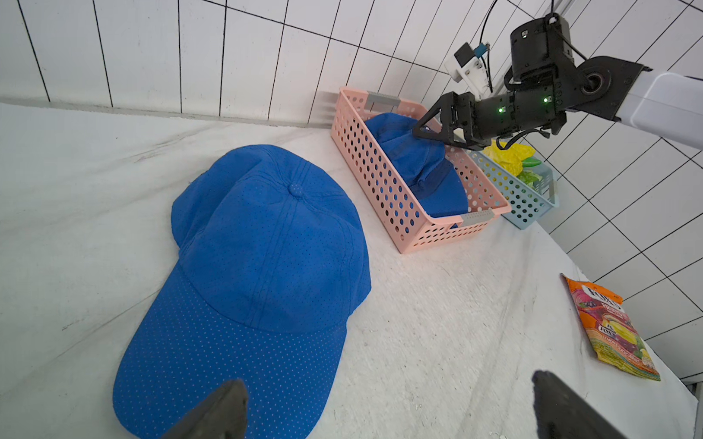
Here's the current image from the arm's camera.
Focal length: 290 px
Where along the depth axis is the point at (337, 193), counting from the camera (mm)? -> About 322 millimetres.
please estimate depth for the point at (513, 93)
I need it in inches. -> 14.3 inches.
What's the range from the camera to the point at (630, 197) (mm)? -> The depth is 556 millimetres.
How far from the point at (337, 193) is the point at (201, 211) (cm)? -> Roughly 13.5 centimetres.
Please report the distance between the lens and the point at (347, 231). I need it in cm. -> Roughly 28.8 centimetres.
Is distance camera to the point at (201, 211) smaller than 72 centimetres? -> yep
